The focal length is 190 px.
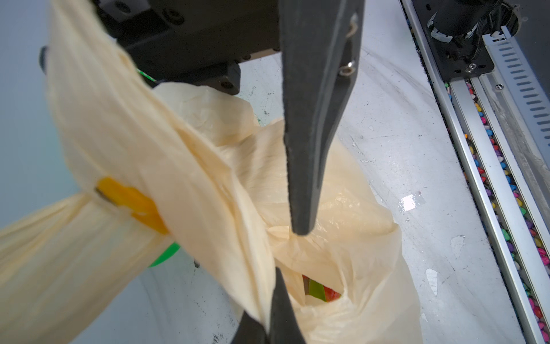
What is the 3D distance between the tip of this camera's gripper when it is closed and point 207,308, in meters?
0.295

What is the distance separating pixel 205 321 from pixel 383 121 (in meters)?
0.435

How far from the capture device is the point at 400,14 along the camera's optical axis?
39.7 centimetres

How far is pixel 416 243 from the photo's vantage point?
0.281 meters

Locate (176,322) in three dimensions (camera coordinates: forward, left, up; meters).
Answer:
(0.322, 0.155, -0.237)

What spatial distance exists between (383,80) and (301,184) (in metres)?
0.397

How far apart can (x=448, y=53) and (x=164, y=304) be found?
0.645 metres

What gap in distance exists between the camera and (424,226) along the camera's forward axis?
0.284 meters

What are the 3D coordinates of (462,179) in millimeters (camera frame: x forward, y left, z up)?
(291, -290, -13)

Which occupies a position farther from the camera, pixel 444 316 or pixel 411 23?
pixel 411 23

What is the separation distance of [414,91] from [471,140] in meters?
0.114

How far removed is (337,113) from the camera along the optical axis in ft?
0.283

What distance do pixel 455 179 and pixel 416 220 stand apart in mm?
85

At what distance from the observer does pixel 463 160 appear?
305mm

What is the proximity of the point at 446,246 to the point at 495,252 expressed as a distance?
0.064 m

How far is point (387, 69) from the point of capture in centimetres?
36.8

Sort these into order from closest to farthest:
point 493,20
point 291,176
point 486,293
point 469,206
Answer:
point 291,176, point 486,293, point 469,206, point 493,20

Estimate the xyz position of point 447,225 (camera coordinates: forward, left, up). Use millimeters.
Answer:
(279, -256, -75)

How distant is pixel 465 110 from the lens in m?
0.321

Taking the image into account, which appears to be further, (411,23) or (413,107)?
(411,23)

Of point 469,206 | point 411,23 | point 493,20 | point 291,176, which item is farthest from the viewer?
point 411,23

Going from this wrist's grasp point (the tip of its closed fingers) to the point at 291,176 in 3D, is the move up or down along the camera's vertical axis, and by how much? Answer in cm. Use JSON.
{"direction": "up", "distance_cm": 4.9}

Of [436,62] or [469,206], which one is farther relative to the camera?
[436,62]

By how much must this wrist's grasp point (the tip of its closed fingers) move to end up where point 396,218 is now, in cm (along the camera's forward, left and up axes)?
(20.0, -19.3, -1.9)

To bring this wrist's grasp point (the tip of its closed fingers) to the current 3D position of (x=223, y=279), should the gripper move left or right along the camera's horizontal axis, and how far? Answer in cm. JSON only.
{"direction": "left", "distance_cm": 1.7}

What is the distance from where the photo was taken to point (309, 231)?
6.9 centimetres

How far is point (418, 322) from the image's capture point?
253 mm
